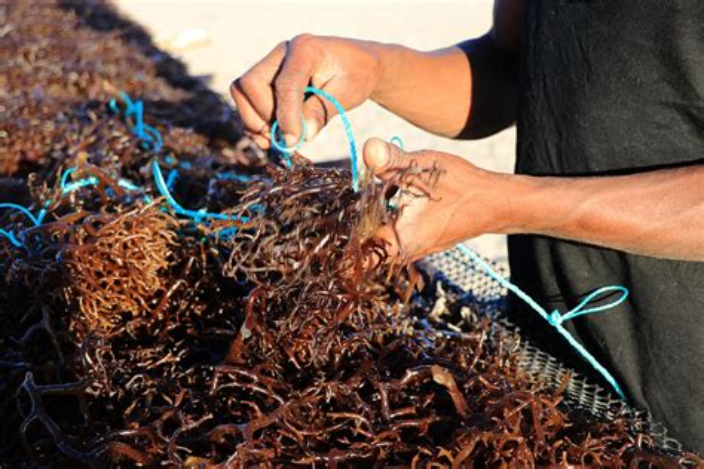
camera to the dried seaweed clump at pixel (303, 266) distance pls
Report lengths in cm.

It's roughly 119.6cm from the lens.

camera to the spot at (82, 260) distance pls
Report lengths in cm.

It's roughly 132.1cm from the lens.

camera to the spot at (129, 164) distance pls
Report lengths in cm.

It's roughly 176.7cm from the lens.

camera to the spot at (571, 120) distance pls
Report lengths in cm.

It's roughly 142.2cm from the lens.

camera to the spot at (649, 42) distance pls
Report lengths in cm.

It's roughly 133.2cm from the lens.

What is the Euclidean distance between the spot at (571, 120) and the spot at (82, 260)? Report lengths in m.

They're about 0.565m apart.

